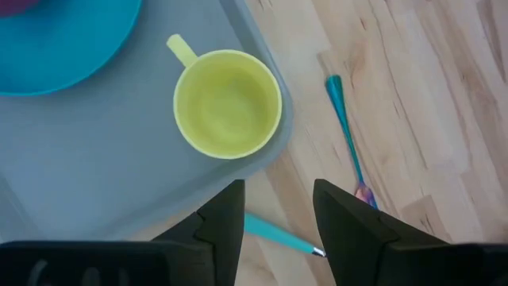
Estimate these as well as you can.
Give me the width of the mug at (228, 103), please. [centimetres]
Roughly 8.6 cm.
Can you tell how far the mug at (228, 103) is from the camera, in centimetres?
Roughly 28.6 cm.
